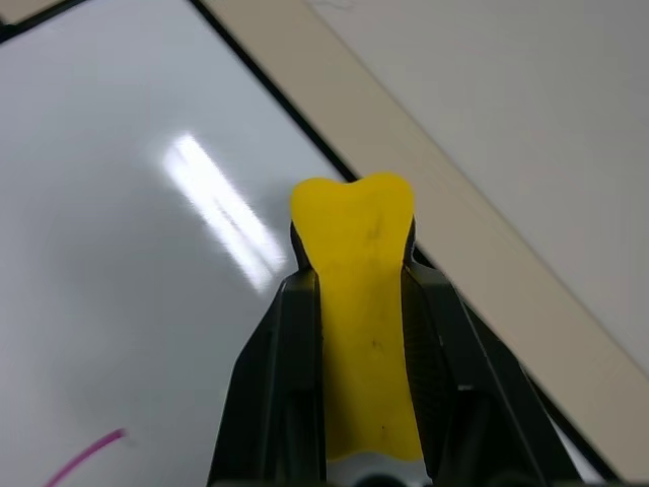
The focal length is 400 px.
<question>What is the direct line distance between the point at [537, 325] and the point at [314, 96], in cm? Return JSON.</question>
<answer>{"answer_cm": 10.3}</answer>
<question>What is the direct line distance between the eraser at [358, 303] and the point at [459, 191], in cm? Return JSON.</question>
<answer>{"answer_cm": 6.7}</answer>
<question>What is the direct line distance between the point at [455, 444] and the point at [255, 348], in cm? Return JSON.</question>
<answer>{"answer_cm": 3.7}</answer>
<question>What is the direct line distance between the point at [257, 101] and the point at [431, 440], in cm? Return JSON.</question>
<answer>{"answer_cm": 11.0}</answer>
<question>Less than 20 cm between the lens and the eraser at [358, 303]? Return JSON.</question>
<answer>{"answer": true}</answer>
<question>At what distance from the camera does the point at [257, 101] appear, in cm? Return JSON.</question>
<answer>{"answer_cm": 13.2}</answer>
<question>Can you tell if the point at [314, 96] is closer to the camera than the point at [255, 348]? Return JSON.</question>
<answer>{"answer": false}</answer>
